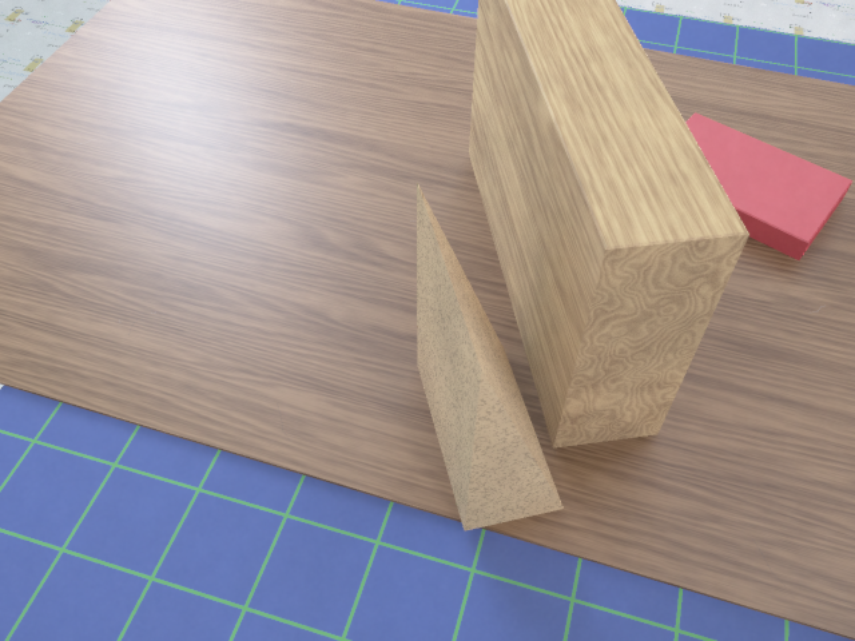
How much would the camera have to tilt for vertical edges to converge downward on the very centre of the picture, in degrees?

39

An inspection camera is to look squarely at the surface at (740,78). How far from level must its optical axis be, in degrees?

90

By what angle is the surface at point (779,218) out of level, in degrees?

0

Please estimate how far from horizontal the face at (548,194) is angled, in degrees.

90

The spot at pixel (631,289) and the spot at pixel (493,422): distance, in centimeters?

8

